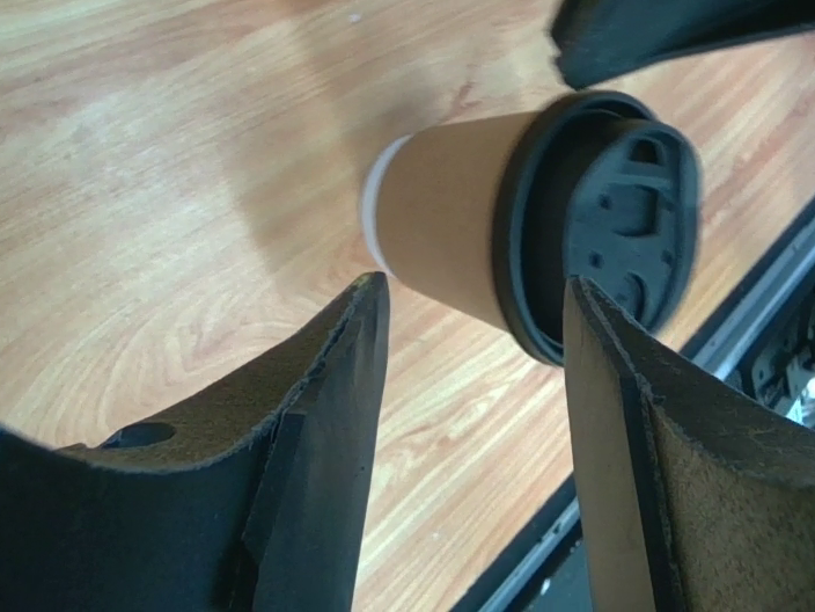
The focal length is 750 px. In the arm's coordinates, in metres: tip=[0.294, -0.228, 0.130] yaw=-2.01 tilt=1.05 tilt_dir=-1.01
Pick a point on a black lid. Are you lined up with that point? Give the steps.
Black lid: pixel (600, 187)
Going straight down, the gripper lands at: (204, 240)
Error right in the image ≈ 0.073 m
Error up in the image ≈ 0.020 m
Image right, in the arm's axes = (cos(yaw), sin(yaw)) = (cos(-2.01), sin(-2.01)) = (-0.425, -0.905)
Image up, in the arm's axes = (-sin(yaw), cos(yaw)) = (0.905, -0.425)
Move = error right · image right + error up · image up = 0.073 · (-0.425, -0.905) + 0.020 · (0.905, -0.425) = (-0.013, -0.075) m
New position = tip + move = (0.294, -0.228) + (-0.013, -0.075) = (0.281, -0.303) m
Length of the move = √((-0.013)² + (-0.075)²) = 0.076 m
Lined up (within 0.02 m)? 0.076 ≥ 0.02, so no
